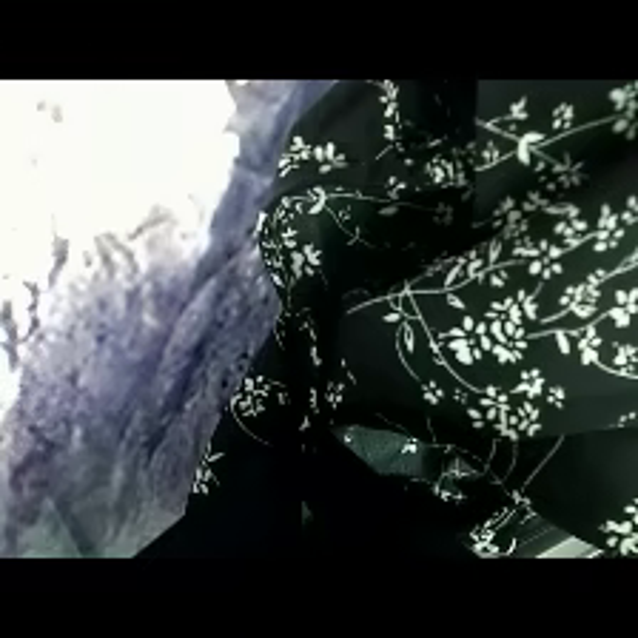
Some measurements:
Q: How far back from the lens is point (x=451, y=536) in centimeters? Tell me briefly.
A: Close to 12.2 centimeters.
Q: What's the distance to point (x=354, y=457) from the camera position in centimeters? Tell me briefly.
A: Estimated at 16.4 centimeters.
Q: Point (x=348, y=445): less than 30 centimeters from camera? Write 1 for yes and 0 for no.
A: 1
Q: I want to know how far point (x=348, y=445) is from point (x=451, y=536). In centimeters, please. Tell me briefly.
A: roughly 4.9 centimeters
